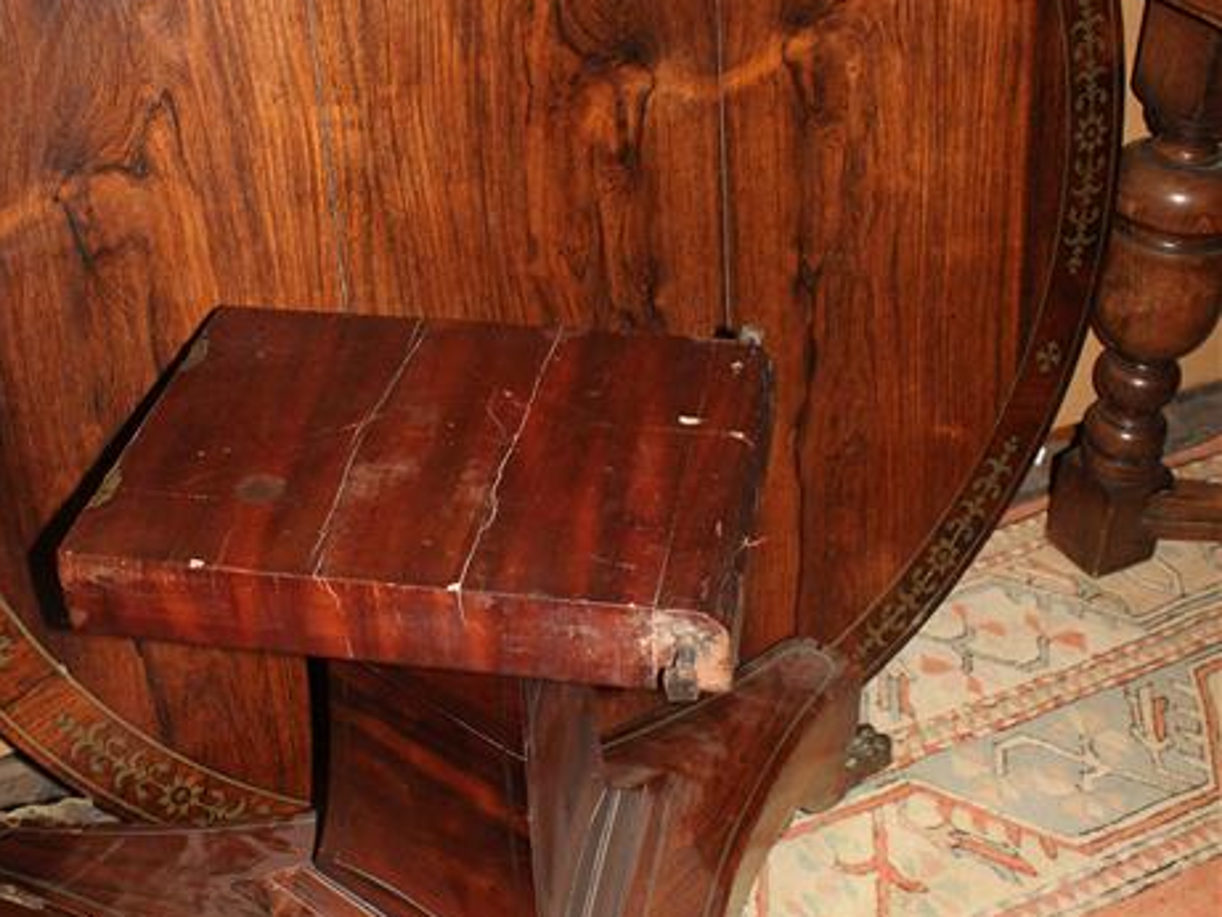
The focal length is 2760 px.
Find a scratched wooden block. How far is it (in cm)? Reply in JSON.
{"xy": [436, 496], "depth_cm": 179.3}
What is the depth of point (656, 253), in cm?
222.0
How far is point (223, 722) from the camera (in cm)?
228.4
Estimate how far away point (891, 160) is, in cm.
226.3
